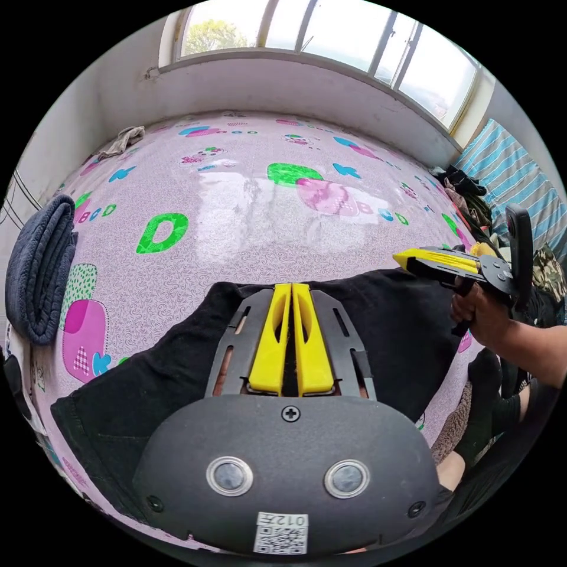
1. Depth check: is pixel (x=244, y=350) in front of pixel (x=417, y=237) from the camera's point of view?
Yes
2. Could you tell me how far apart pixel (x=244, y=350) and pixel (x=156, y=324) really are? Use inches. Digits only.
6.1
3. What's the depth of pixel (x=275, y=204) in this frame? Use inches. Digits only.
10.6
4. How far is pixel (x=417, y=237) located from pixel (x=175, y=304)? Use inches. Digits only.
19.5
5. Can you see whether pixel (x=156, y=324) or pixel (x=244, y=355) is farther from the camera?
pixel (x=156, y=324)
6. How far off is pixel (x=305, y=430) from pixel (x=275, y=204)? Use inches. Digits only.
11.7
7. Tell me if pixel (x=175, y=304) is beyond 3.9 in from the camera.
Yes
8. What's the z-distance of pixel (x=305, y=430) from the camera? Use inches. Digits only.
1.6
